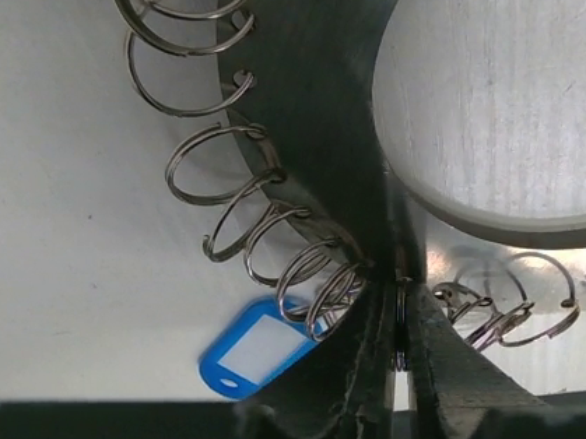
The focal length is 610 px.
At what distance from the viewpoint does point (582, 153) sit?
0.114 m

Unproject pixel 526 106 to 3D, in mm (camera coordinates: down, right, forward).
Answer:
(-21, 43, 107)

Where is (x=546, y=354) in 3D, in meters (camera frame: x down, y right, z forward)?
(0.041, 0.076, 0.173)

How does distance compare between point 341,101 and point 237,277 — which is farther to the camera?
point 237,277

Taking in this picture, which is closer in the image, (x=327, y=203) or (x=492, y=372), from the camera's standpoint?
(x=492, y=372)

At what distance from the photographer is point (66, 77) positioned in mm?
114

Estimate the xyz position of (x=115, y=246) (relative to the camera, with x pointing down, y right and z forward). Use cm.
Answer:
(0.6, -3.9, 14.5)

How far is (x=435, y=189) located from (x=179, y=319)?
0.078 m

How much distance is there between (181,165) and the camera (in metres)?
0.126

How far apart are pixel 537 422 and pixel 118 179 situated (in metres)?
0.111

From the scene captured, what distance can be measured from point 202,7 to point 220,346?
0.328ft

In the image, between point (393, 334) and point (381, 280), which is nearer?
point (393, 334)

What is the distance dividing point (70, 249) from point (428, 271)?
0.081 metres

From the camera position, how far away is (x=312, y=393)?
0.264ft

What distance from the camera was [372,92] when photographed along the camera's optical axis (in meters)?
0.106

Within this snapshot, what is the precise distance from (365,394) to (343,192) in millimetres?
52

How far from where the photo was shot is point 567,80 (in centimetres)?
10.2

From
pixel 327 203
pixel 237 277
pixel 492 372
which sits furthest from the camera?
pixel 237 277

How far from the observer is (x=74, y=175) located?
13.0 cm

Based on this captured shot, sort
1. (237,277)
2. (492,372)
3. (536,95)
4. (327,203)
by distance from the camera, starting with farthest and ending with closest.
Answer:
(237,277)
(327,203)
(536,95)
(492,372)

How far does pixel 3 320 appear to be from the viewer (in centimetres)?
16.8

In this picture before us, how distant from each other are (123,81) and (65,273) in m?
0.059

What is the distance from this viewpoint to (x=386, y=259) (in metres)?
0.138
